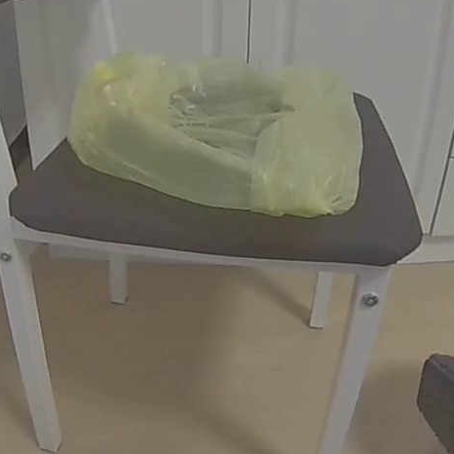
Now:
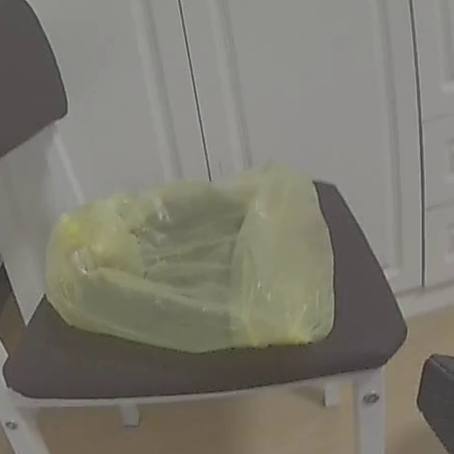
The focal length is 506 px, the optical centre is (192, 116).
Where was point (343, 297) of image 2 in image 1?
[367, 185]
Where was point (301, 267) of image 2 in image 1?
[331, 147]
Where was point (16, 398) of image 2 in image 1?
[16, 229]
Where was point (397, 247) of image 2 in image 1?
[414, 187]
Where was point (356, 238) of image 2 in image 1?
[386, 146]
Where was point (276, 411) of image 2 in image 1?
[261, 318]
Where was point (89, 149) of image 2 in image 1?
[132, 19]
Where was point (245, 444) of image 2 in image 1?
[224, 343]
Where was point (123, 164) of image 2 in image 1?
[163, 40]
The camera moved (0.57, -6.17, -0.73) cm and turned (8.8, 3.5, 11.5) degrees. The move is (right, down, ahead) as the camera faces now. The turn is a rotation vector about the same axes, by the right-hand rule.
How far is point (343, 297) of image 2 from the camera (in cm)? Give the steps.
Match in image 1: (367, 185)
Lens distortion: too large to triangulate
Estimated depth ≈ 43.9 cm
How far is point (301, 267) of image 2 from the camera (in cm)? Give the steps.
Match in image 1: (331, 147)
Lens distortion: too large to triangulate
Estimated depth ≈ 41.7 cm
